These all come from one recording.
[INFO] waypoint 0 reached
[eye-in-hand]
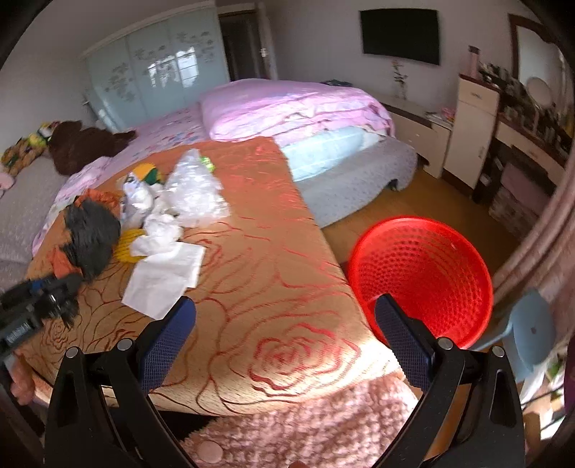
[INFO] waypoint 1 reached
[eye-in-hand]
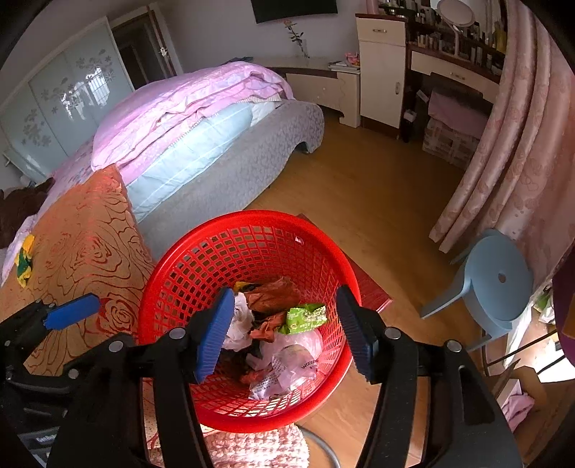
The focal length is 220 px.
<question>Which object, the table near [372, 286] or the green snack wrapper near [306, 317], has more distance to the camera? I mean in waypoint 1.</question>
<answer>The table</answer>
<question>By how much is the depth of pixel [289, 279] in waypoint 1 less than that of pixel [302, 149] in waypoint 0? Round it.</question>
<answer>0.56 m</answer>
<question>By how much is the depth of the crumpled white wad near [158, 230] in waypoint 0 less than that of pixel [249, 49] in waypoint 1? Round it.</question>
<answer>1.61 m</answer>
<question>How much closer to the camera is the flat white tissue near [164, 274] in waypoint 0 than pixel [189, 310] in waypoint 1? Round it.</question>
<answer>0.07 m</answer>
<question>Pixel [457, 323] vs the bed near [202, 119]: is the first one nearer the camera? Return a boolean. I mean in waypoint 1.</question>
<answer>True</answer>
